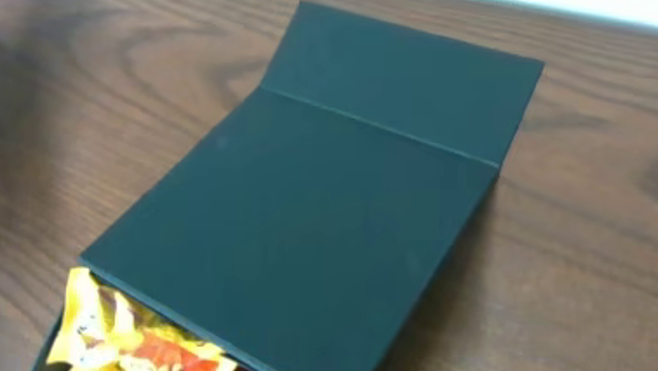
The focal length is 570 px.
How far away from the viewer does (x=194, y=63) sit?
1.612 feet

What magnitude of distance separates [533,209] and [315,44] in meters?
0.211

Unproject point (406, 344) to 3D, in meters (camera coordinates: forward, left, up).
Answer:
(0.347, -0.049, -0.100)

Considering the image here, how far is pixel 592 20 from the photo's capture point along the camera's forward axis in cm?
35.9

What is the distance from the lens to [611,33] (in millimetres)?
351

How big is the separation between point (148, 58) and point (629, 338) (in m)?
0.434

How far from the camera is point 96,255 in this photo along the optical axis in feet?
1.199

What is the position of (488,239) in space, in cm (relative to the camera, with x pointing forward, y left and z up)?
(34.5, -10.1, -3.4)

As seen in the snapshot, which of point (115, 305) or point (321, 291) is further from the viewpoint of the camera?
point (115, 305)

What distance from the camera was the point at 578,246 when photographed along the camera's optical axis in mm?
320

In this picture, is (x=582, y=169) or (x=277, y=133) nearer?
(x=582, y=169)

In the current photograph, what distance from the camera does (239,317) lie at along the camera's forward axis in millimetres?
316

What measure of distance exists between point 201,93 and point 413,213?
22.4 centimetres

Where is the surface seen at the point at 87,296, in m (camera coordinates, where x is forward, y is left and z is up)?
(0.354, 0.142, -0.067)

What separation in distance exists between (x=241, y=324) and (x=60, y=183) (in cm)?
27.9

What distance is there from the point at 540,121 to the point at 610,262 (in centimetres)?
10.0

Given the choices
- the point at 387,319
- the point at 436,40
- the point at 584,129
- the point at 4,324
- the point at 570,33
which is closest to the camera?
the point at 387,319

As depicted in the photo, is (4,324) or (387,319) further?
(4,324)

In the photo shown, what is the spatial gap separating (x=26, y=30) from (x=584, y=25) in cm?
51.2

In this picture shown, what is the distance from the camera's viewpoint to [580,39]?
35.9cm

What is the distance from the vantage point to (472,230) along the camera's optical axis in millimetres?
351

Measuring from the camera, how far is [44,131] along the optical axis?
0.540 meters

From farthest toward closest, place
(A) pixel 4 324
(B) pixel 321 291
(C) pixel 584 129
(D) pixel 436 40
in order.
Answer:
(A) pixel 4 324, (D) pixel 436 40, (C) pixel 584 129, (B) pixel 321 291
